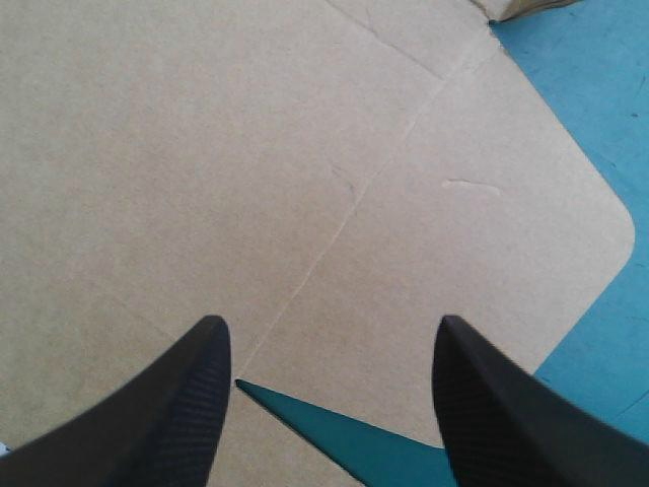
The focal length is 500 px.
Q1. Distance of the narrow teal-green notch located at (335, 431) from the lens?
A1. 21.9 cm

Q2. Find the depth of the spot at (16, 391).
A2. 23.7 cm

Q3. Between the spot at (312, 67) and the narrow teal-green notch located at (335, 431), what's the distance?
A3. 15.5 cm

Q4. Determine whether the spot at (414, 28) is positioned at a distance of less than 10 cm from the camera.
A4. no

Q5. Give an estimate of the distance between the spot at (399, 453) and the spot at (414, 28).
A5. 17.5 cm

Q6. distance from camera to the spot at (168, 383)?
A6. 8.7 cm

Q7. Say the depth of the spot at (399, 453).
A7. 21.7 cm

